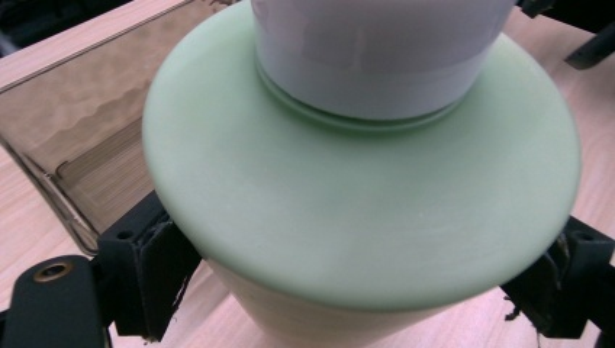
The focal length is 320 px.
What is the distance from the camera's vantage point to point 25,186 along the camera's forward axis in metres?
0.253

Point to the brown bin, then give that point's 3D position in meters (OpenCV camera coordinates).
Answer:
(65, 131), at (-0.192, -0.034, 0.250)

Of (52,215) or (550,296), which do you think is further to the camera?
(52,215)

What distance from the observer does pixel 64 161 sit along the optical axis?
0.857 ft

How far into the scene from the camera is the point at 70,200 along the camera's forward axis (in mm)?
240

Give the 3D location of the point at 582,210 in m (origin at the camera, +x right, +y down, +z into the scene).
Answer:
(0.217, 0.030, 0.245)

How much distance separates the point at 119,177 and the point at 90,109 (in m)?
0.061

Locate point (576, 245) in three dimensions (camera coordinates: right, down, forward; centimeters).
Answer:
(5.5, 1.5, 6.3)

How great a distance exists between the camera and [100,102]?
259mm

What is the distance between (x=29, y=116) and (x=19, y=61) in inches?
7.05

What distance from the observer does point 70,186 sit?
0.825 feet

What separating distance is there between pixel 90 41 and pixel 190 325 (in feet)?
1.135

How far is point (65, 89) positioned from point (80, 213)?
94mm

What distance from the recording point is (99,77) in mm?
246

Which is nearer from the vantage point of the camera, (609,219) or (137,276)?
(137,276)

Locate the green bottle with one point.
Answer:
(348, 196)

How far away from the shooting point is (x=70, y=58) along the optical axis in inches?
8.82

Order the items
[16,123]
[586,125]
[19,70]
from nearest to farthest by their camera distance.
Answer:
[16,123], [586,125], [19,70]

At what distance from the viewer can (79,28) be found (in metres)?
0.374
